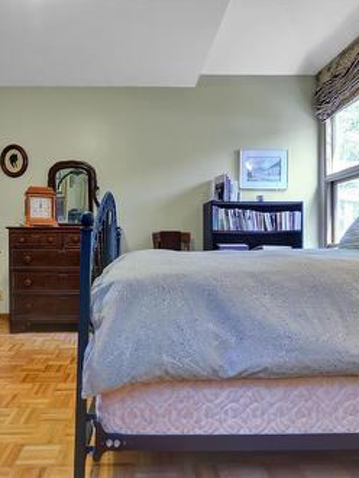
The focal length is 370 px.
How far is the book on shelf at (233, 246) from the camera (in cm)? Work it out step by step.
Edges: (217, 246), (249, 246)
True span: about 28.3 cm
Apparent span = 249 - 217 = 32 px
Distance from the camera = focal length * true span / apparent span = 370 * 28.3 / 32 = 327.2 cm
